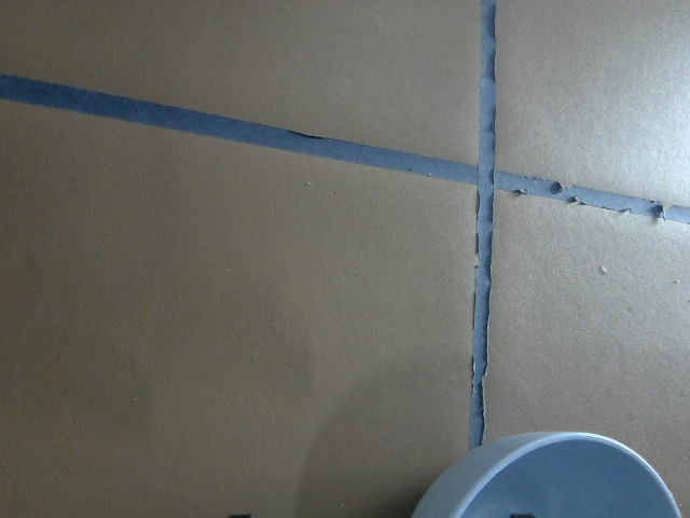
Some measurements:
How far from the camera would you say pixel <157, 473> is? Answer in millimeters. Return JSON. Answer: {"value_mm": 193}
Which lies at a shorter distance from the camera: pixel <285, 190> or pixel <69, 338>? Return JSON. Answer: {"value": "pixel <69, 338>"}
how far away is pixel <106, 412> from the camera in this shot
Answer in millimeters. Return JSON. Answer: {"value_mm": 189}
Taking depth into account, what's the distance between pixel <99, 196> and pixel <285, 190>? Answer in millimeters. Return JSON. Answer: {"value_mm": 74}
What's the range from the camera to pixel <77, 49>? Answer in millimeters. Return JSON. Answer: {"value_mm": 197}
